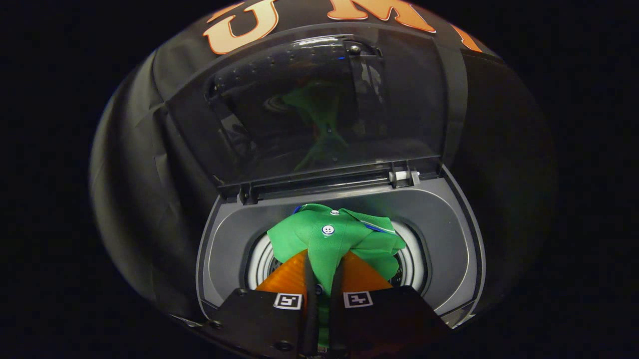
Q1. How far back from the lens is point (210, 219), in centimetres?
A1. Point (210, 219) sits 21.5 cm from the camera.

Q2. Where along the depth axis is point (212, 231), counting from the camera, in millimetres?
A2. In this image, the depth of point (212, 231) is roughly 199 mm.

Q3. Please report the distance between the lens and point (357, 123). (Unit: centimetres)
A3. From the lens, point (357, 123) is about 20.1 cm away.

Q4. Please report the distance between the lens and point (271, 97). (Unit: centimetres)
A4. Point (271, 97) appears at a camera distance of 17.4 cm.

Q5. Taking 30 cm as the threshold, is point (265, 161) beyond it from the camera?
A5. No.

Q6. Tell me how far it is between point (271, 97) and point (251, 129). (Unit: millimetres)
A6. A straight line from point (271, 97) to point (251, 129) would be 64 mm long.

